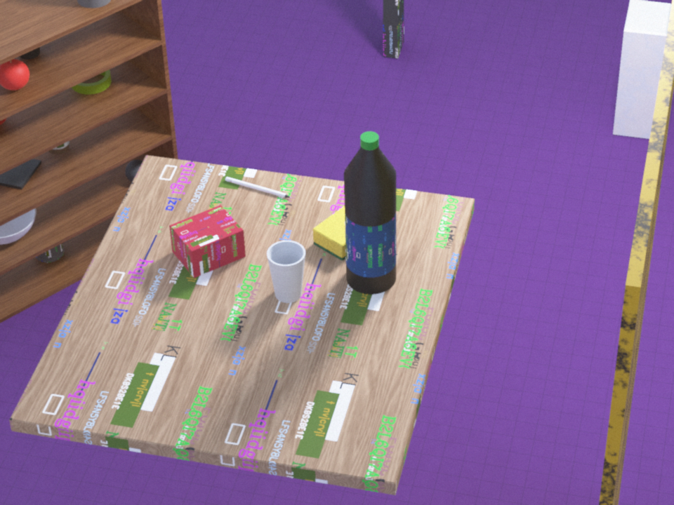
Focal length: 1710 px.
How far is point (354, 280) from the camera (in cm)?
296.0
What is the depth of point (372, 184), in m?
2.811
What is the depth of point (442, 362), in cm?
397.5
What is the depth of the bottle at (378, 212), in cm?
288.4
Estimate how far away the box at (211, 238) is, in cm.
312.7
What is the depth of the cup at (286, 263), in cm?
295.1
